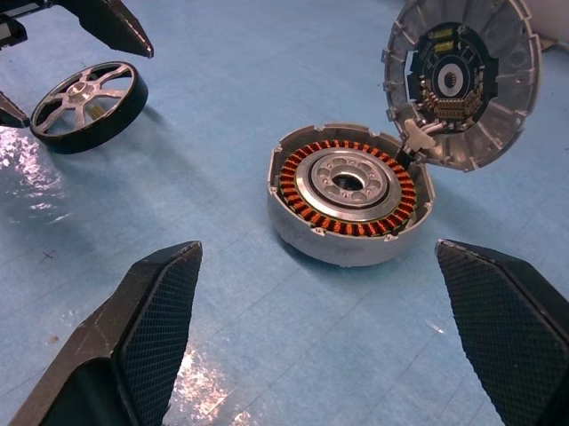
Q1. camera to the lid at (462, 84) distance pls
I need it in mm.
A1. 175

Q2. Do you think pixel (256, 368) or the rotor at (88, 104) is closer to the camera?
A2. pixel (256, 368)

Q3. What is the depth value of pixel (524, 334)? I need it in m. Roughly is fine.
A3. 0.07

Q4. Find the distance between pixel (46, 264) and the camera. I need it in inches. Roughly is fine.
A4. 8

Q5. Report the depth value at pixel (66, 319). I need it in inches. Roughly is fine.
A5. 7

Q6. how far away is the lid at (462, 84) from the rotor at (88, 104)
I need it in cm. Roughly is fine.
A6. 27

